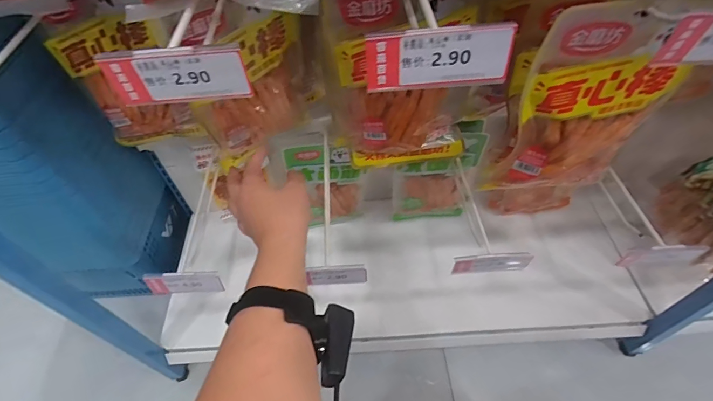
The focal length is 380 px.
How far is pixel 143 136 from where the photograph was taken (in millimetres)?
624

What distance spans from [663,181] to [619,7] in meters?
0.811

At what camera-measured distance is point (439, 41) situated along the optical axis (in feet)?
0.872

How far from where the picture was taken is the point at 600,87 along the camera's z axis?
39.6 centimetres

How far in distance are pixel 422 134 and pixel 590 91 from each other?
19.8 cm

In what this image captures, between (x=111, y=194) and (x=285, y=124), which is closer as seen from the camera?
(x=285, y=124)

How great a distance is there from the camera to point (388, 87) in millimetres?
289

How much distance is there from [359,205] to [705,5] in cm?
65.1

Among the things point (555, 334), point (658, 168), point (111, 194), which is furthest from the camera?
point (658, 168)

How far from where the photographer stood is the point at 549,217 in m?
0.868

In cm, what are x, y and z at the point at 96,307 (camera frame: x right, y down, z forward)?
(-40.6, 16.7, 58.1)

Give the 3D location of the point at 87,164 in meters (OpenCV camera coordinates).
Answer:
(-0.443, -0.059, 0.621)

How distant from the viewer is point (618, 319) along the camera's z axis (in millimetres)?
736

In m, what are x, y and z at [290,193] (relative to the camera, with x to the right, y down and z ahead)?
(-0.072, -0.007, 0.419)

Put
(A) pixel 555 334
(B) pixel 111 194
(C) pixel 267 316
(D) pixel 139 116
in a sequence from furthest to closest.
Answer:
(A) pixel 555 334 → (B) pixel 111 194 → (D) pixel 139 116 → (C) pixel 267 316

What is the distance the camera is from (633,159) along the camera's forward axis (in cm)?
100.2

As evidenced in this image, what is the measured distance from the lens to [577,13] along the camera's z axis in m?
0.344

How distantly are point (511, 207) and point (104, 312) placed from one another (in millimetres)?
809

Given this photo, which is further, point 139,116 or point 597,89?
point 139,116

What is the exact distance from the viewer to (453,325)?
0.743 m

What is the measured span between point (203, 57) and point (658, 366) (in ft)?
3.343

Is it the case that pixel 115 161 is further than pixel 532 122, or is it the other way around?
pixel 115 161

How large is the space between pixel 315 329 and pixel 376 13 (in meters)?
0.338
